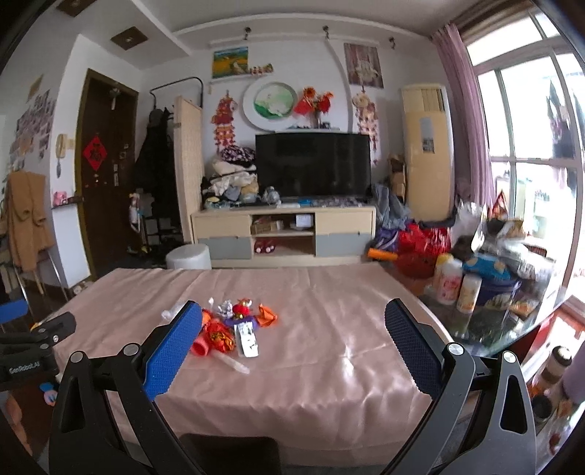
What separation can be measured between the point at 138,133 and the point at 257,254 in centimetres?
201.0

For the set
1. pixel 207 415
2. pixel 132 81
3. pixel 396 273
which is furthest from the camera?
pixel 132 81

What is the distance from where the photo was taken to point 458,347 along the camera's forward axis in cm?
6.2

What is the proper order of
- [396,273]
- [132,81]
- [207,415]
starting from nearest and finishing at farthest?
1. [207,415]
2. [396,273]
3. [132,81]

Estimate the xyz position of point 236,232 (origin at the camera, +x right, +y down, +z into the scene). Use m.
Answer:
(-0.436, -0.066, 1.728)

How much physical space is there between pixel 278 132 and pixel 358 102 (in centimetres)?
90.7

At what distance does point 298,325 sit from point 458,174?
202.4 centimetres

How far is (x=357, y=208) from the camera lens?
5.433 feet

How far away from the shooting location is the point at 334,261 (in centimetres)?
175.9

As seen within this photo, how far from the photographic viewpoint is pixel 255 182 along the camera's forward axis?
1.927m

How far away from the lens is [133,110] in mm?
1811

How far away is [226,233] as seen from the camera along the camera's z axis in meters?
1.725

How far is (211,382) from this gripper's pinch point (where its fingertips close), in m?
0.269

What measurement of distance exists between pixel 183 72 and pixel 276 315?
2.714 metres

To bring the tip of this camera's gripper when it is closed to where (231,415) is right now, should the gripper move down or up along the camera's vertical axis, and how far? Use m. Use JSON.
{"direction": "down", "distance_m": 0.224}

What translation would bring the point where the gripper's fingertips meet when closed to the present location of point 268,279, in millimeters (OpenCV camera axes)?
(-70, 78, 526)

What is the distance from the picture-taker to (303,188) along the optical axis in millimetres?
2005

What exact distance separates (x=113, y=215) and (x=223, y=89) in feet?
6.002

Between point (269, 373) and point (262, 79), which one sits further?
point (262, 79)

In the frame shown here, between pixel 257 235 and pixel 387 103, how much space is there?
6.205 ft

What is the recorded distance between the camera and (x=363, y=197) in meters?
1.995

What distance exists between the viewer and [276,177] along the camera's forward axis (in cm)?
197.1

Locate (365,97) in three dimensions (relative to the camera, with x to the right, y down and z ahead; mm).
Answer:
(758, -1481, 1891)

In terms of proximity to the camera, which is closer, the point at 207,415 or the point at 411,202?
the point at 207,415

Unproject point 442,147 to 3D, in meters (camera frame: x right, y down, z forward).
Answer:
(1.297, -0.800, 1.501)

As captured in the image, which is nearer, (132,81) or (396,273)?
(396,273)

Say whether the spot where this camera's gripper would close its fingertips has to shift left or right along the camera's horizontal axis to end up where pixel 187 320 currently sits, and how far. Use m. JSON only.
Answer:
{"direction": "left", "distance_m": 0.052}
